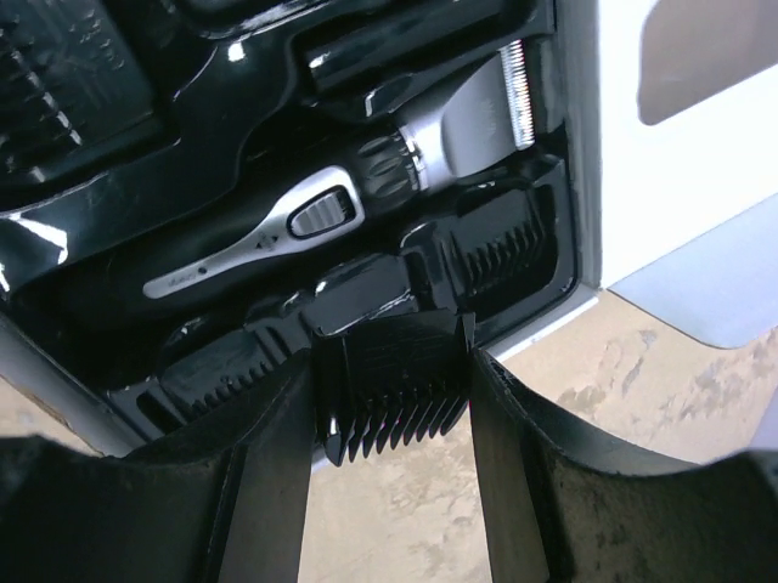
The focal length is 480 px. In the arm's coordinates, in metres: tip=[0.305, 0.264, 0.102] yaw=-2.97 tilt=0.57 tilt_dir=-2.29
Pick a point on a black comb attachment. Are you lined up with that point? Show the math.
Black comb attachment: pixel (393, 375)
Where the gripper would land: (394, 356)
Error right in the image ≈ -0.006 m
Error up in the image ≈ 0.002 m
Image right, in the arm's axes = (cos(yaw), sin(yaw)) = (cos(-2.97), sin(-2.97)) = (-0.985, -0.171)
Image up, in the arm's axes = (-sin(yaw), cos(yaw)) = (0.171, -0.985)
Move = error right × image right + error up × image up = -0.006 × (-0.985, -0.171) + 0.002 × (0.171, -0.985) = (0.006, -0.001) m
New position = tip + move = (0.305, 0.264) + (0.006, -0.001) = (0.311, 0.263) m
Length of the move = √(0.006² + (-0.001)²) = 0.006 m
Lined up (within 0.02 m)? 0.006 < 0.02, so yes
